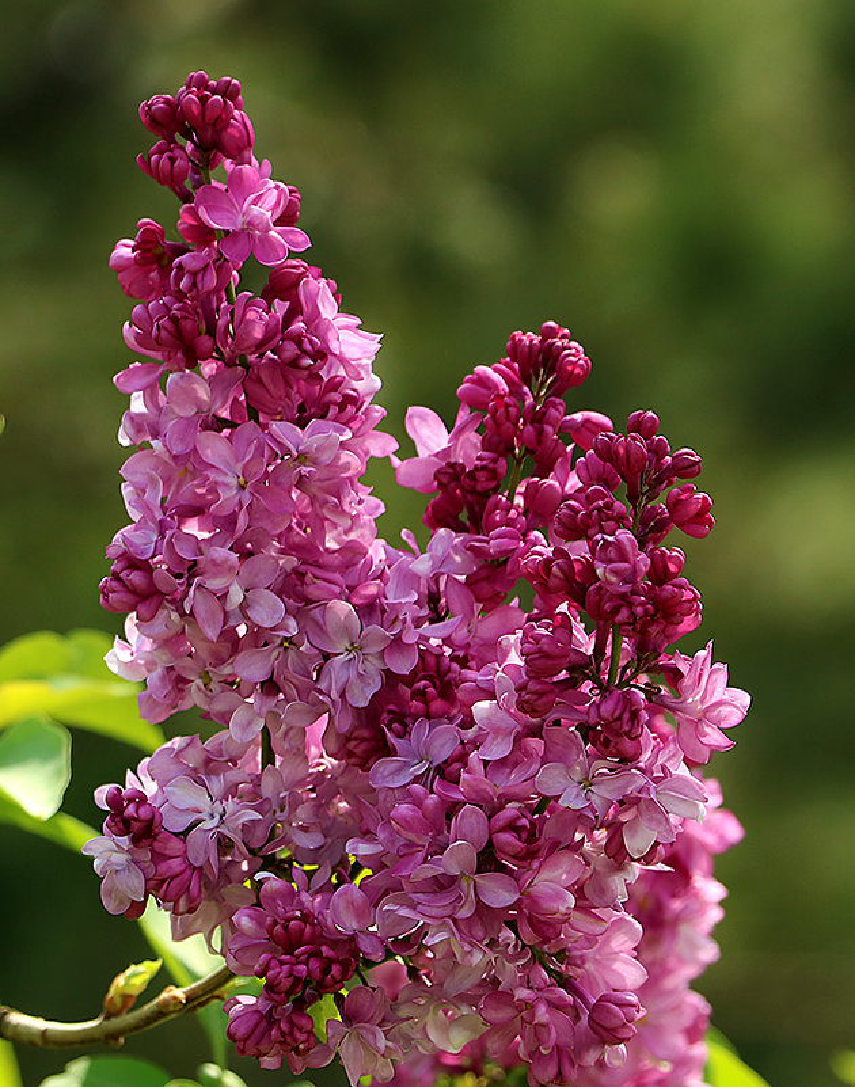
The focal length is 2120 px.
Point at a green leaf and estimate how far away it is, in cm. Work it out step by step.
Position in the image: (187, 970)
Endpoints: (151, 903), (224, 1063)
Span in pixels = √((224 - 151)² + (1063 - 903)²) = 176 px
Actual span ≈ 3.5 cm
Depth = focal length · actual span / span in pixels = 2120 · 3.5 / 176 = 42.2 cm
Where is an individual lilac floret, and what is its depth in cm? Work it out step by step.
Position in the image: (250, 216)
Endpoints: (212, 183), (300, 251)
Span in pixels = √((300 - 212)² + (251 - 183)²) = 111 px
Actual span ≈ 1.8 cm
Depth = focal length · actual span / span in pixels = 2120 · 1.8 / 111 = 34.4 cm
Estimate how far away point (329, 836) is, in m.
0.350
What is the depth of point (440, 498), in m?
0.366
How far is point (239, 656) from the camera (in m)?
0.343
